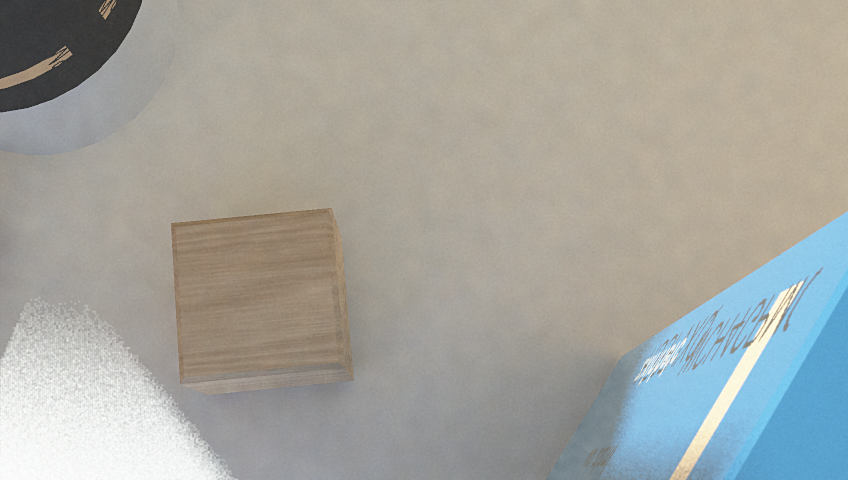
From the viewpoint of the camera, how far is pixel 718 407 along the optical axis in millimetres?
155

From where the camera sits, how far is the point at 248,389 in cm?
32.1

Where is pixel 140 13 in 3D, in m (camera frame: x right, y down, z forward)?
(-0.072, -0.057, 0.308)

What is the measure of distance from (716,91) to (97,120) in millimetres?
172

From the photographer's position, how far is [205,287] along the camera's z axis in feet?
0.960

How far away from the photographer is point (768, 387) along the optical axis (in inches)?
5.29

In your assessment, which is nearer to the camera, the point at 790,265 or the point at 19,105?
the point at 790,265

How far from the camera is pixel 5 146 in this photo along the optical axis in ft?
1.095

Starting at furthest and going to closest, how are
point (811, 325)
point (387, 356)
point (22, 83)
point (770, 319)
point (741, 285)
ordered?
1. point (387, 356)
2. point (22, 83)
3. point (741, 285)
4. point (770, 319)
5. point (811, 325)

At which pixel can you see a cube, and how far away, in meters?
(261, 302), 0.292 meters

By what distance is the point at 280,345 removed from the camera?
290mm

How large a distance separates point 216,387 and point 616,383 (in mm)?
100

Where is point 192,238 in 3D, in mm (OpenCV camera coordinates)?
(-56, 0, 295)

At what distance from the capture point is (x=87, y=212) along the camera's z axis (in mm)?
337

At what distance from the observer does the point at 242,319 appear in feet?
0.955

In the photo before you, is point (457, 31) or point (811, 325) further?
point (457, 31)

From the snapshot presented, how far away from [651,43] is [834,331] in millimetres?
226

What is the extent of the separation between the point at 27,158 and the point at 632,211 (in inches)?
6.68
